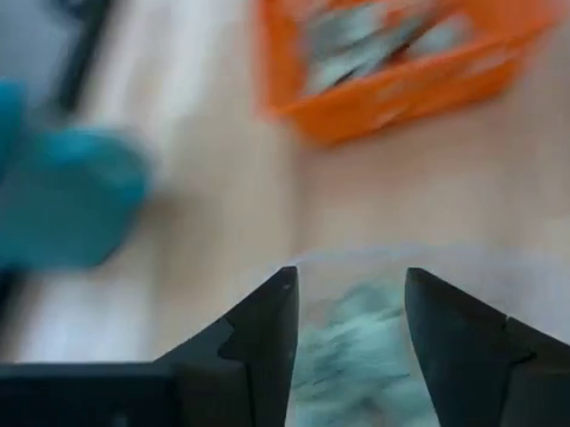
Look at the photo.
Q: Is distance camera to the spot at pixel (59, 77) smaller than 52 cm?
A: yes
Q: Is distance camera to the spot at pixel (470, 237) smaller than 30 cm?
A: yes
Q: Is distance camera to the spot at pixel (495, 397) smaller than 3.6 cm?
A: no
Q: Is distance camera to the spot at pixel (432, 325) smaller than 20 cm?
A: yes
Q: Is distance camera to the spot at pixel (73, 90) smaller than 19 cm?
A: no
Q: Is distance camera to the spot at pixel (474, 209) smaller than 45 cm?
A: yes
